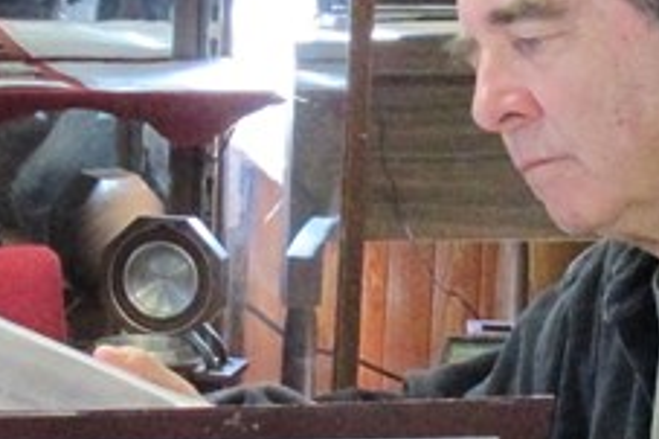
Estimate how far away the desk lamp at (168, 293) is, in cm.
333.4
